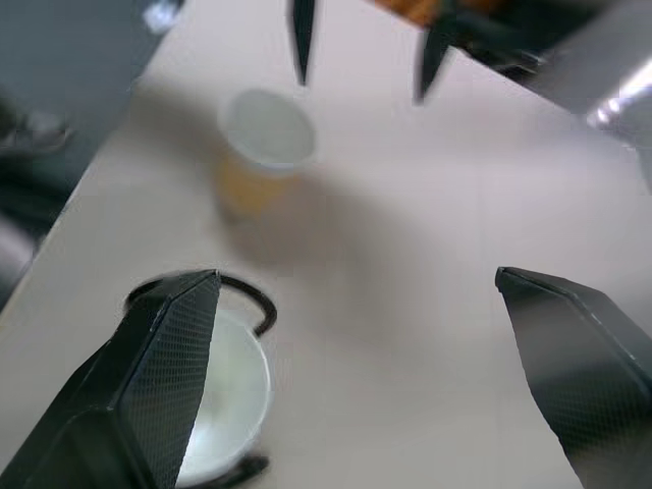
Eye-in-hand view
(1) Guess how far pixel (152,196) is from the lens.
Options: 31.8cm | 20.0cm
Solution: 31.8cm
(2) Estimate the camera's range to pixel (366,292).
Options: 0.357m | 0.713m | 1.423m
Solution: 0.357m
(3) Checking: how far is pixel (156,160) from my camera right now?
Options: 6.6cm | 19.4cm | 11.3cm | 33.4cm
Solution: 33.4cm
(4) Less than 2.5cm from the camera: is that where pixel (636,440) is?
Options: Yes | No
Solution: No
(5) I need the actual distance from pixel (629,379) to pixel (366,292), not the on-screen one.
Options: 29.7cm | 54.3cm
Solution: 29.7cm
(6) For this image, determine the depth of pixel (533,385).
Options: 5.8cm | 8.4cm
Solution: 8.4cm
